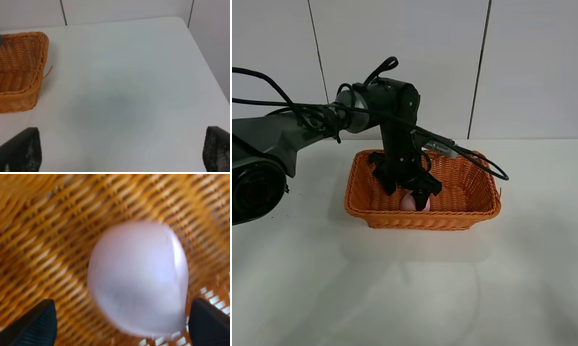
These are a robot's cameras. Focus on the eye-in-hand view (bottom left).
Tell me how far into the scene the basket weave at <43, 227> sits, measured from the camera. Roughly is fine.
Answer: ~0.14m.
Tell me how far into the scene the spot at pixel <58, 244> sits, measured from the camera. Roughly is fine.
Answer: ~0.14m.
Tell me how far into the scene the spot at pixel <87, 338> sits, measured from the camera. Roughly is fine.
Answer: ~0.17m.
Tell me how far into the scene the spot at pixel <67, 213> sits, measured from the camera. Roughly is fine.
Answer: ~0.13m.
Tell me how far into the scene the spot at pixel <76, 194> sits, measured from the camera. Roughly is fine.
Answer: ~0.13m.
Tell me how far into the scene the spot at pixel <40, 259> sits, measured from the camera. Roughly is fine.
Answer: ~0.14m.
